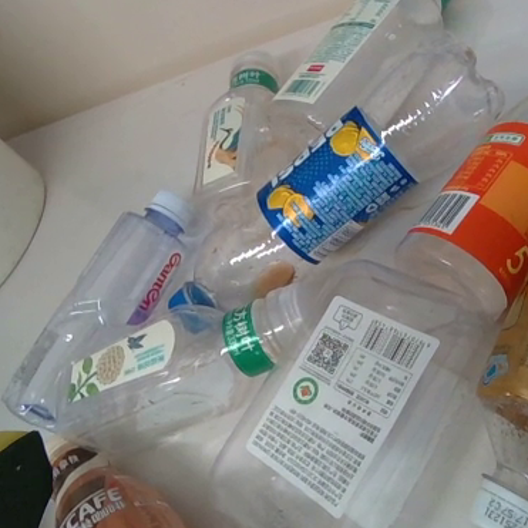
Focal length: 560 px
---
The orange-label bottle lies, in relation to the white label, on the right side of it in the image.
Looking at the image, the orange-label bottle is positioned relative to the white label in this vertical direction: up.
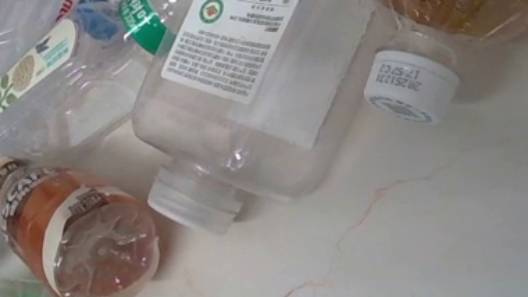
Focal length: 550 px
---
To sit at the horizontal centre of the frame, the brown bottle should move right.
